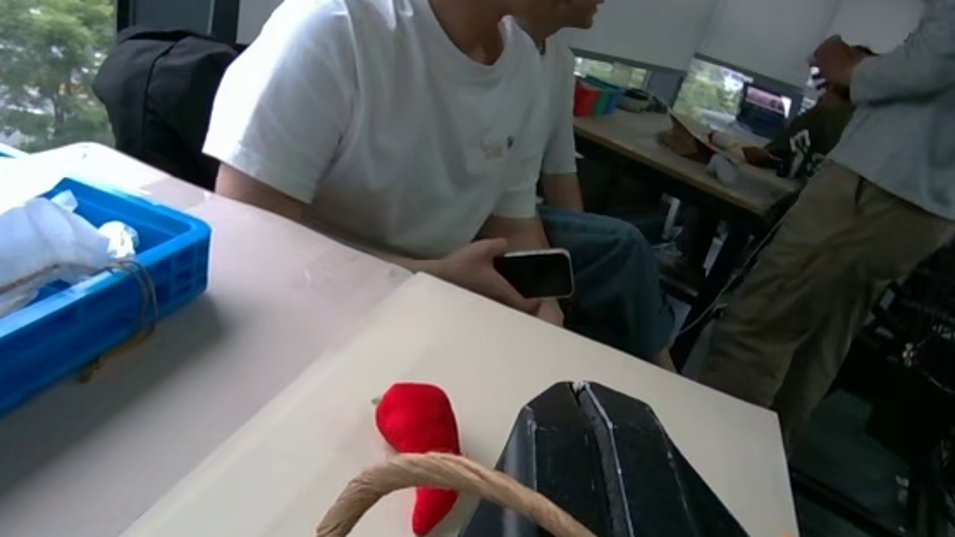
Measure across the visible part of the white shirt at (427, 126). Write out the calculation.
Real size ≈ 42.4 cm
Opposite edges: (263, 29), (534, 190)
Size in the image = √((534 − 263)² + (190 − 29)²) = 315 px
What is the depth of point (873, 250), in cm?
131.8
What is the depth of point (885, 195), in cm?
125.8
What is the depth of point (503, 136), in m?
0.91
